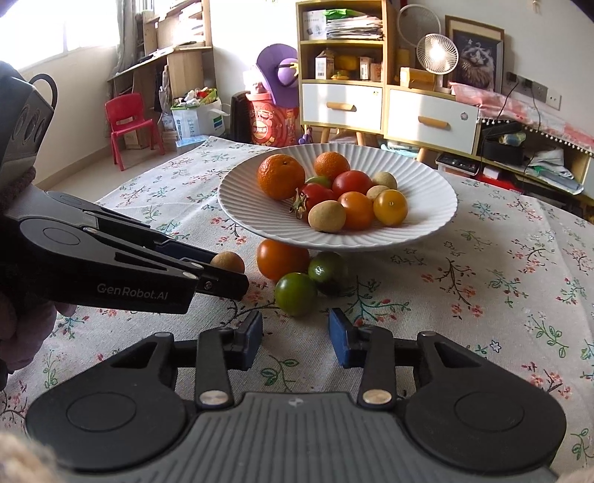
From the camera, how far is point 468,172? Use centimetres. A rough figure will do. 88 cm
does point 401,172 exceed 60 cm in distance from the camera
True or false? false
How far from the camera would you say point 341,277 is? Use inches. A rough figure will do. 7 in
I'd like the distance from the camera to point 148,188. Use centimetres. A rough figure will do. 35 cm
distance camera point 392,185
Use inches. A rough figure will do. 9 in
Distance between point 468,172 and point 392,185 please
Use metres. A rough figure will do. 0.90 m
